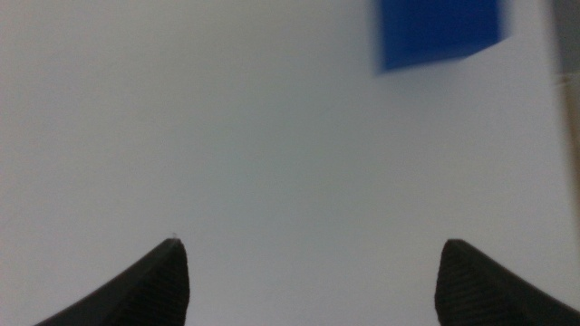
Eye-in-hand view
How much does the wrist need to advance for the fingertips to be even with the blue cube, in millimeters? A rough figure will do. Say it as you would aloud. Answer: Ninety-six millimetres.
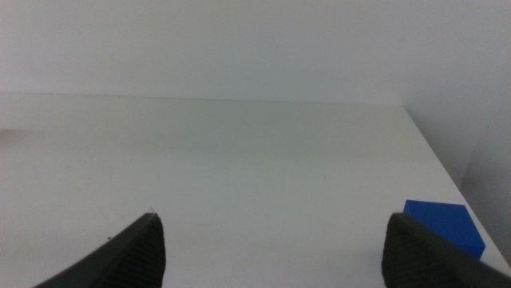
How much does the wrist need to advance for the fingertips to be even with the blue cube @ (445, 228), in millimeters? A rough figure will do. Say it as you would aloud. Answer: One hundred forty-two millimetres.
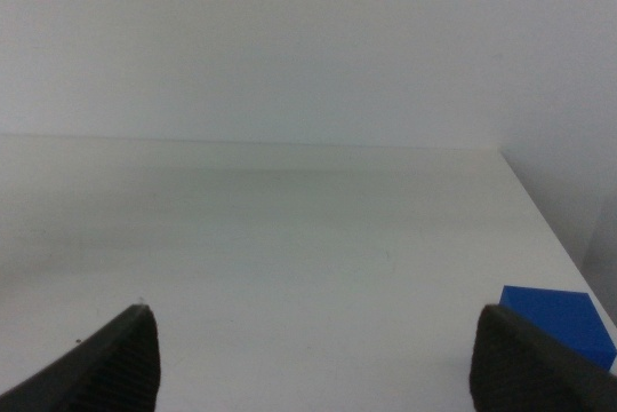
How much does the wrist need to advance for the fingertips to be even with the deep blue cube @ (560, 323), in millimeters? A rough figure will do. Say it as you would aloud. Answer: One hundred forty-three millimetres.
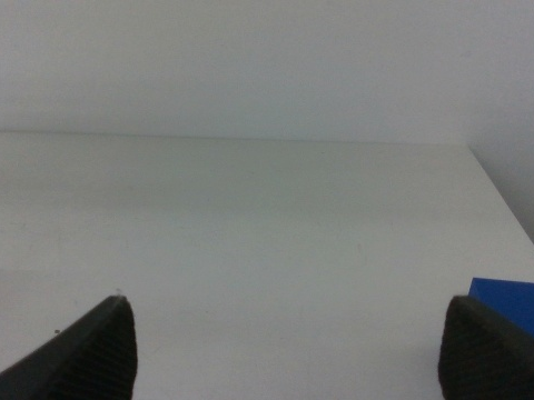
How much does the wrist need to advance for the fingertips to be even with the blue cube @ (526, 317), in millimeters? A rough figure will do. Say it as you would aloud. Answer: One hundred forty millimetres.
